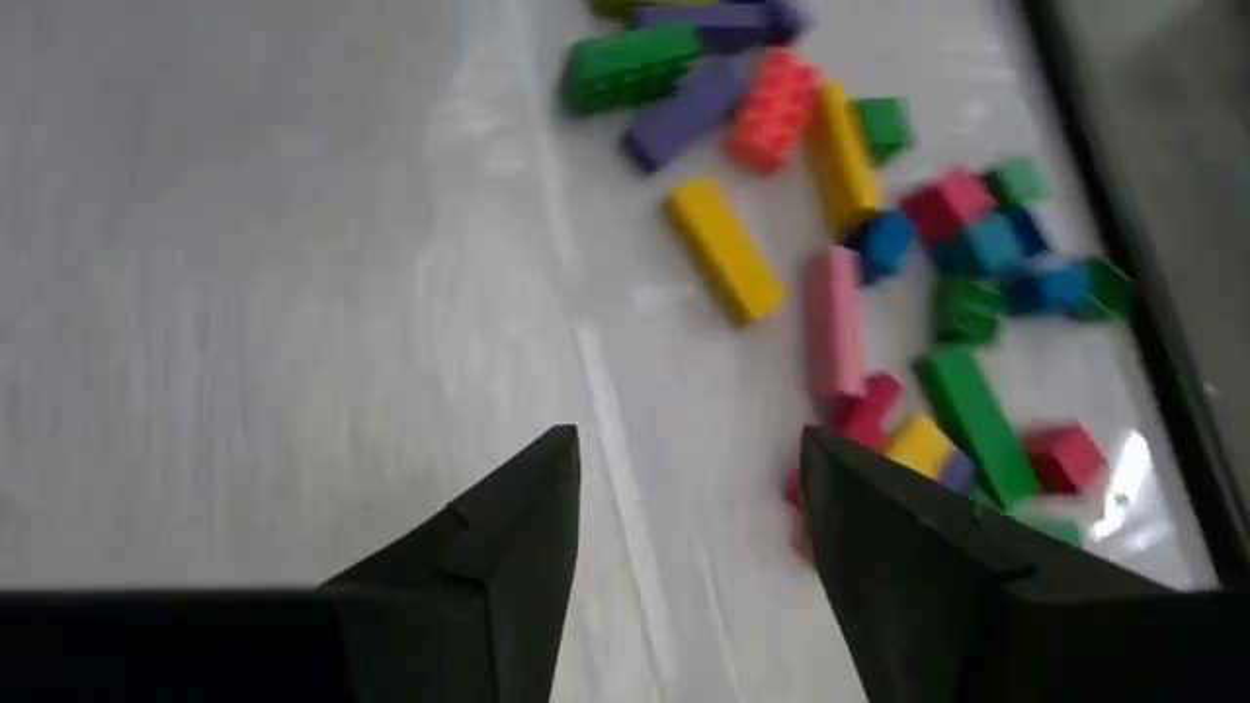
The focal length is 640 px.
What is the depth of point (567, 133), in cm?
31.6
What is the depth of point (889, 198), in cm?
37.0
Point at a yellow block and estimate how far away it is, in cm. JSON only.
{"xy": [723, 247], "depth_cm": 31.1}
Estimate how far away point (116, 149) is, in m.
0.252
